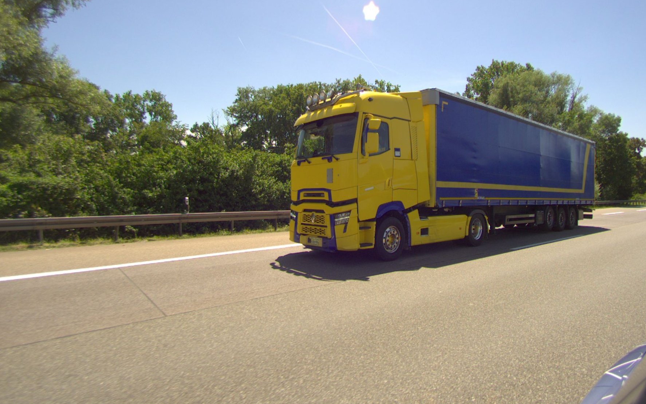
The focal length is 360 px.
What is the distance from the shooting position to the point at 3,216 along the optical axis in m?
11.0

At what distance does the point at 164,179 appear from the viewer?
13953 mm

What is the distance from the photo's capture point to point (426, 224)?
8.99m

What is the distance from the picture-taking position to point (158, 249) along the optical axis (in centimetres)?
988

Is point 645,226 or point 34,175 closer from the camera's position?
point 34,175

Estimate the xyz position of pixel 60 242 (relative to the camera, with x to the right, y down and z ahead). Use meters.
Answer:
(-7.93, 1.18, 11.06)

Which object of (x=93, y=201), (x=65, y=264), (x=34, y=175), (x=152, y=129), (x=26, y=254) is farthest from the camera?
(x=152, y=129)

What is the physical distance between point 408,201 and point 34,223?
1041cm

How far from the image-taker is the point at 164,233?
13.9 m

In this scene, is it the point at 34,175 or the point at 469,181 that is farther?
the point at 34,175

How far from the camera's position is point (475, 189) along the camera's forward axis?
10340mm

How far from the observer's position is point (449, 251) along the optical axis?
939 centimetres

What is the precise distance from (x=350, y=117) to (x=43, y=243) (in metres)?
9.70

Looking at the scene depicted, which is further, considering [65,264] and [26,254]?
[26,254]

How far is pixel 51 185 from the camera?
38.6 feet

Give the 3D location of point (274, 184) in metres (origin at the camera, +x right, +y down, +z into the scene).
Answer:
(-2.67, -0.94, 20.09)

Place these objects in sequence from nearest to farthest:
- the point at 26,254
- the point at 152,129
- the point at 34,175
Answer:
the point at 26,254 < the point at 34,175 < the point at 152,129

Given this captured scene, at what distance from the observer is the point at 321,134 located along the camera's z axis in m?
9.78

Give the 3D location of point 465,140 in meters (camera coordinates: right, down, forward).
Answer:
(3.99, -1.65, 10.01)

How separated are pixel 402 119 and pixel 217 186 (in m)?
9.49

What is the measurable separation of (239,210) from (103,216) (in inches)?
222

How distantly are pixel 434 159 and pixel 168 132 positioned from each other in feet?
243

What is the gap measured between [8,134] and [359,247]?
2047 centimetres
